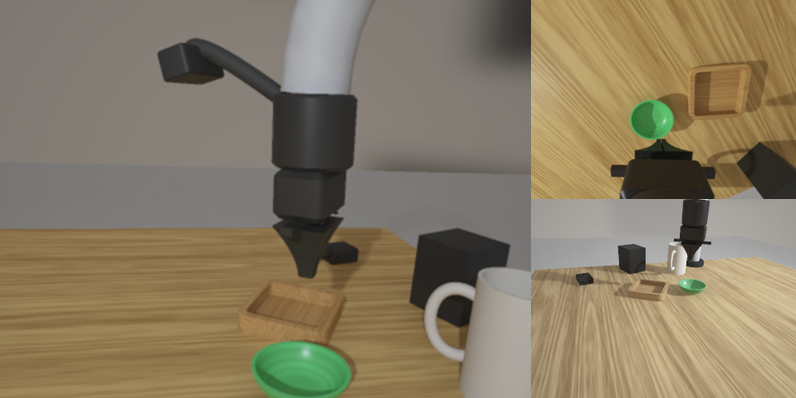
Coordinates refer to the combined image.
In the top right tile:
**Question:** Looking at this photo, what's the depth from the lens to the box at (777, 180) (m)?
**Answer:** 0.226m

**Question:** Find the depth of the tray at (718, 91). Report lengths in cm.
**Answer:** 24.6cm

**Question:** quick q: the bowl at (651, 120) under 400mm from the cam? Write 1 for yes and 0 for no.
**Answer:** 1

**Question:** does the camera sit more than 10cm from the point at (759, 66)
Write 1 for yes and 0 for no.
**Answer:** 1

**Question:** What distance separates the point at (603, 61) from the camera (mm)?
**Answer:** 222mm

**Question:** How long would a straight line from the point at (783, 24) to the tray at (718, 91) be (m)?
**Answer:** 0.138m

